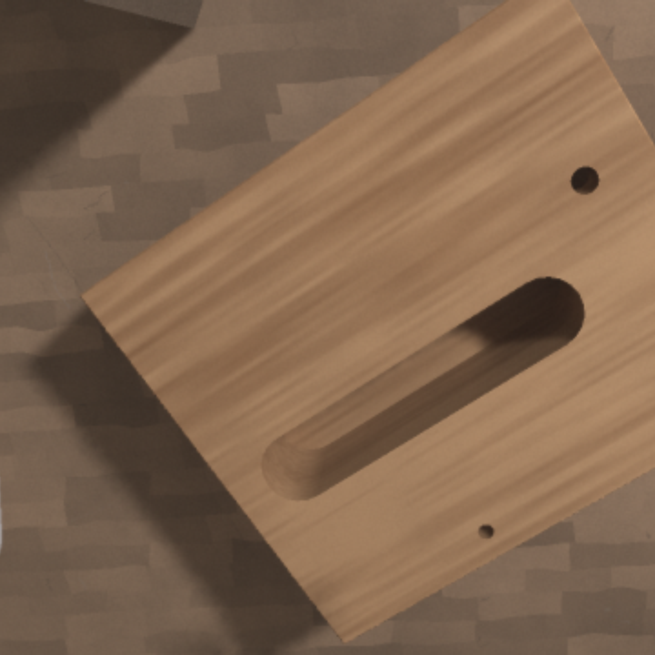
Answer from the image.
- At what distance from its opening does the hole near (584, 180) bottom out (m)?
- 0.012 meters.
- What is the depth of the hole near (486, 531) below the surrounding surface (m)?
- 0.006 meters.
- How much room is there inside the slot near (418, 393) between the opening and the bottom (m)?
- 0.035 meters.
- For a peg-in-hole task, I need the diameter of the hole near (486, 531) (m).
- 0.004 meters.
